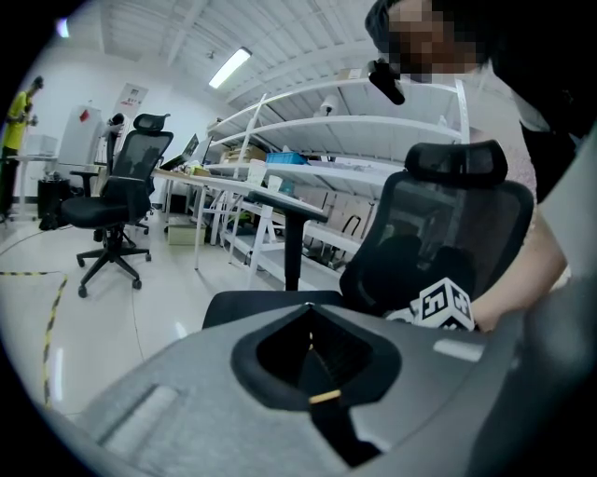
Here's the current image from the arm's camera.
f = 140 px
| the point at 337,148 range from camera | 1.24 m |
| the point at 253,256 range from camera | 0.65 m |
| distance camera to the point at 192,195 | 2.30 m |
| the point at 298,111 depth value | 1.28 m |
